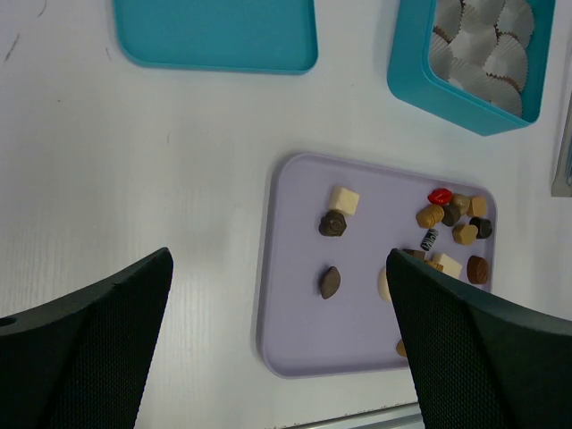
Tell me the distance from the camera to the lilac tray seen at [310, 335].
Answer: 354 millimetres.
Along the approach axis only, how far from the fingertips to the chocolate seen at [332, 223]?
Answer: 134 millimetres.
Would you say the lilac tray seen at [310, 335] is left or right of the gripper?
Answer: Right.
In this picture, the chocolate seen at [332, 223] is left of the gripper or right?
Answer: Right.
